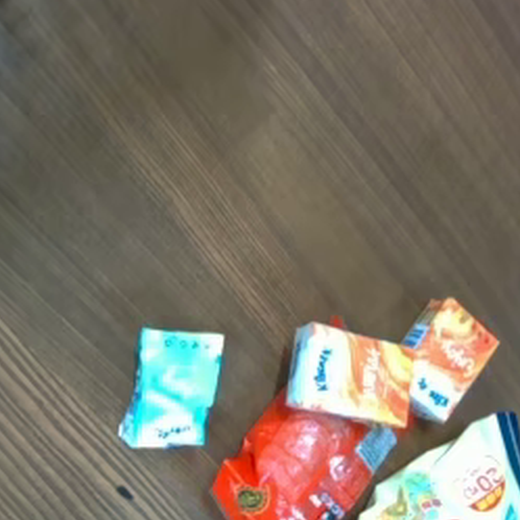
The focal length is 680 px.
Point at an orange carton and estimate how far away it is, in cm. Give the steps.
Position in the image: (452, 345)
Opposite edges: (407, 337), (470, 382)
Size in pixels = √((470 − 407)² + (382 − 337)²) = 77 px
Real size ≈ 5.4 cm
Depth = focal length × real size ÷ size in pixels = 680 × 5.4 ÷ 77 = 47.7 cm
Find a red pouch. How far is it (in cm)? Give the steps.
Position in the image: (291, 483)
Opposite edges: (244, 439), (343, 516)
Size in pixels = √((343 − 244)² + (516 − 439)²) = 125 px
Real size ≈ 8.3 cm
Depth = focal length × real size ÷ size in pixels = 680 × 8.3 ÷ 125 = 45.2 cm
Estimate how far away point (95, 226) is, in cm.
40.6
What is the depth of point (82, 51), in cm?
39.2
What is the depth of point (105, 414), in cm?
42.2
